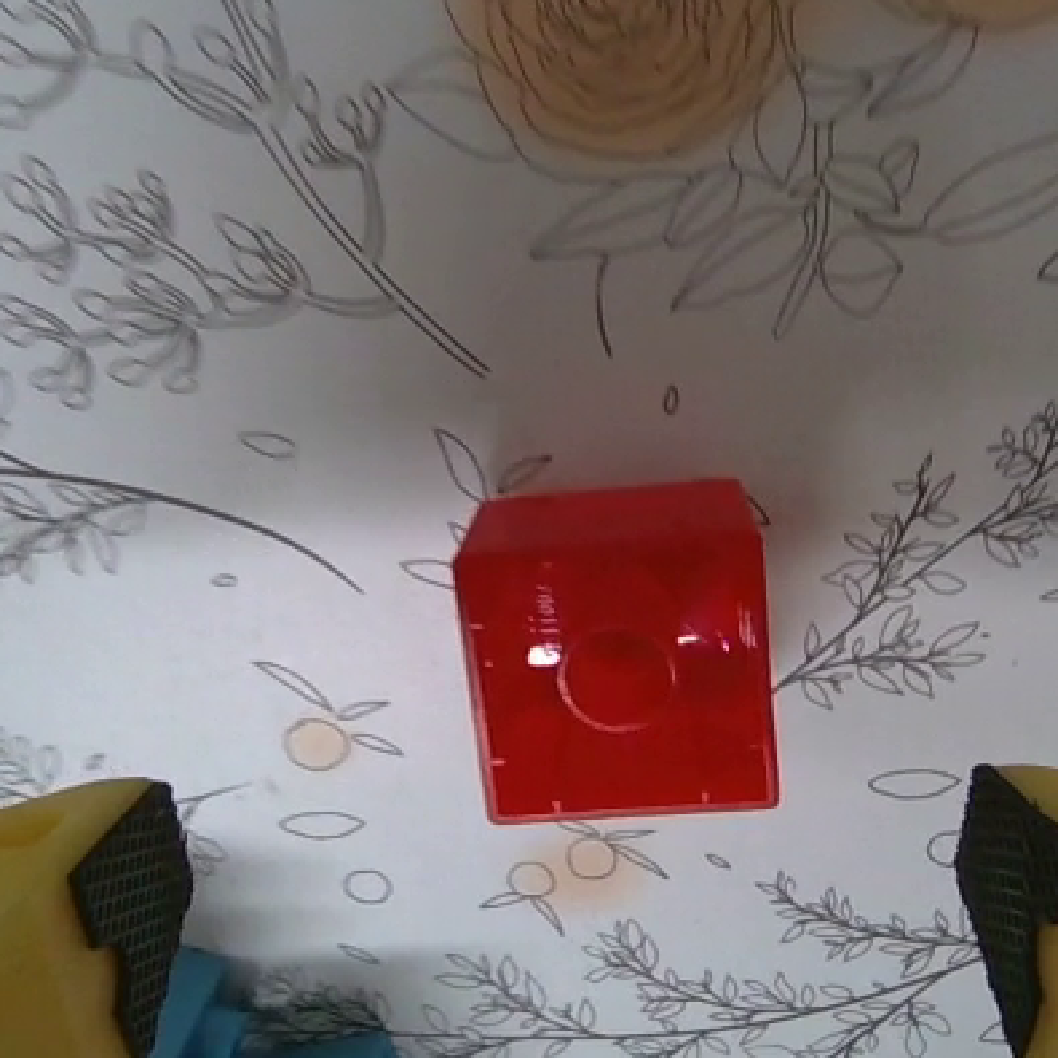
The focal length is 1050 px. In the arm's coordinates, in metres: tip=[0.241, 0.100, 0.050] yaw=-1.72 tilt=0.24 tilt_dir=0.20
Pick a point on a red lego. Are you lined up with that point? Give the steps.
Red lego: at (614, 603)
Where the gripper would land: (583, 732)
Error right in the picture ≈ 0.003 m
Error up in the picture ≈ 0.015 m
Picture right, in the arm's axes = (cos(yaw), sin(yaw)) = (cos(-1.72), sin(-1.72)) = (-0.149, -0.989)
Picture up, in the arm's axes = (-sin(yaw), cos(yaw)) = (0.989, -0.149)
Move = error right · picture right + error up · picture up = 0.003 · (-0.149, -0.989) + 0.015 · (0.989, -0.149) = (0.014, -0.005) m
New position = tip + move = (0.241, 0.100) + (0.014, -0.005) = (0.255, 0.095) m
Length of the move = √(0.014² + (-0.005)²) = 0.015 m
Lined up (within 0.02 m)? 0.015 < 0.02, so yes
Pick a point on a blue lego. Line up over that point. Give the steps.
Blue lego: at (204, 1019)
Where the gripper would land: (583, 732)
Error right in the picture ≈ -0.054 m
Error up in the picture ≈ -0.057 m
Picture right, in the arm's axes = (cos(yaw), sin(yaw)) = (cos(-1.72), sin(-1.72)) = (-0.149, -0.989)
Picture up, in the arm's axes = (-sin(yaw), cos(yaw)) = (0.989, -0.149)
Move = error right · picture right + error up · picture up = -0.054 · (-0.149, -0.989) + (-0.057) · (0.989, -0.149) = (-0.048, 0.062) m
New position = tip + move = (0.241, 0.100) + (-0.048, 0.062) = (0.193, 0.162) m
Length of the move = √((-0.048)² + 0.062²) = 0.078 m
Lined up already (within 0.02 m)? 0.078 ≥ 0.02, so no
